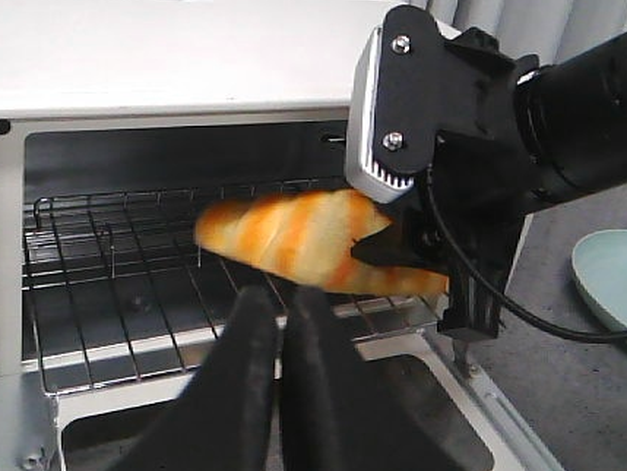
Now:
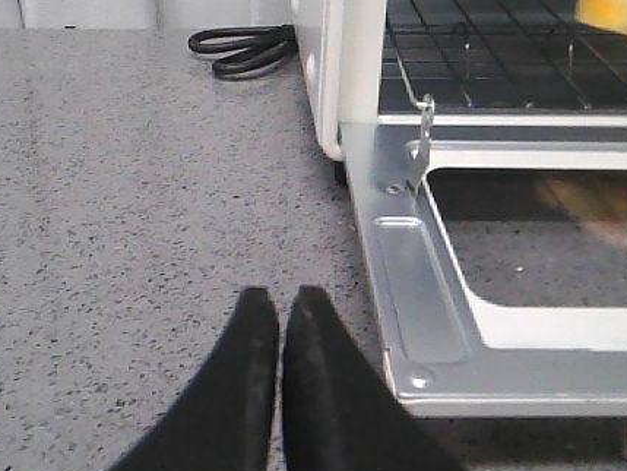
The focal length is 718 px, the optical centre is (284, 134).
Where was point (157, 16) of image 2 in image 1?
out of view
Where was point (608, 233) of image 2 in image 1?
hidden
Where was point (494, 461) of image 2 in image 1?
out of view
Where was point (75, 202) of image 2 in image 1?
out of view
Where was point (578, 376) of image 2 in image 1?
out of view
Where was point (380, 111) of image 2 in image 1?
[23, 358]
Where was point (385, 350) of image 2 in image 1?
out of view
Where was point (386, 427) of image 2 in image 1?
on the gripper
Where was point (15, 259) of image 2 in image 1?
out of view
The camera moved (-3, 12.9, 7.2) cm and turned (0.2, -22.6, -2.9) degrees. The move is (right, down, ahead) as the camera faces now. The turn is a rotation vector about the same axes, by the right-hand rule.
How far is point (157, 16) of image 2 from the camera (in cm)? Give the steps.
In image 1: out of view, so can't triangulate
Depth by eye ≈ 59.6 cm
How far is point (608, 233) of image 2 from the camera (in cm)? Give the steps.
In image 1: hidden, so can't triangulate
Depth by eye ≈ 32.9 cm
